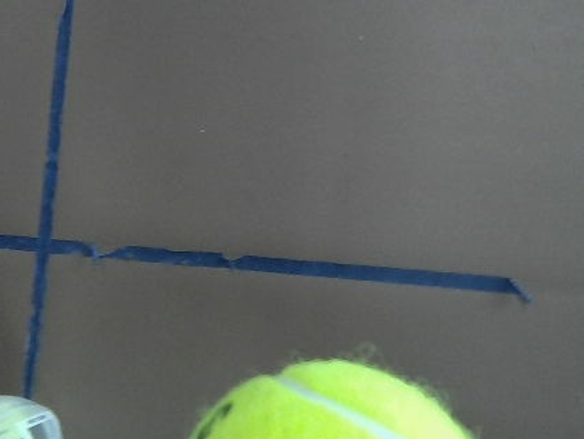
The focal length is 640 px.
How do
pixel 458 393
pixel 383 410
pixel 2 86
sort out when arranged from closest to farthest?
pixel 383 410
pixel 458 393
pixel 2 86

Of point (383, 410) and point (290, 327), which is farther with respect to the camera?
point (290, 327)

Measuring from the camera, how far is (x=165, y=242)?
0.424 m

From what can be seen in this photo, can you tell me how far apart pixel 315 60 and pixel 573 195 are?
0.182 meters

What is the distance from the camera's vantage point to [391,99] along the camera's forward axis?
41.7cm

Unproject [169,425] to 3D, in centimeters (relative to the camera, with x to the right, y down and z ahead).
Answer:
(-7.9, 13.3, 41.5)

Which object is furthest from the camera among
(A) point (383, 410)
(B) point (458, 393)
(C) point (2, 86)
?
(C) point (2, 86)

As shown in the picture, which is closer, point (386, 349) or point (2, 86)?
point (386, 349)

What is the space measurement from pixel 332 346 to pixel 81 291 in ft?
0.561

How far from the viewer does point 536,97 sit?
16.06 inches

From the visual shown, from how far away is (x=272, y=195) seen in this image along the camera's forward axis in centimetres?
42.0

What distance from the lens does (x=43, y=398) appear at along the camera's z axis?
1.395 feet

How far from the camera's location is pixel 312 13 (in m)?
0.426

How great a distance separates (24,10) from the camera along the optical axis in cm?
44.6

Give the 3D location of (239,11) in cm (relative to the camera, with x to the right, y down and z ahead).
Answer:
(-3.6, -14.1, 43.1)

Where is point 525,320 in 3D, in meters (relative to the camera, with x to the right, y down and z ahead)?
(0.141, 0.061, 0.399)

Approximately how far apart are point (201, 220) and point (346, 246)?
0.316ft

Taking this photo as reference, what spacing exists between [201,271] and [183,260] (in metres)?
0.014

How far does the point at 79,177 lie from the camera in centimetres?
43.3

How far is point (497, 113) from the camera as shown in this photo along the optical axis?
16.12 inches

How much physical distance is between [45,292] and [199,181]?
12.9 cm

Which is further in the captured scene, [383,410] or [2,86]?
[2,86]

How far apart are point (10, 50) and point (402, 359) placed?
341 millimetres
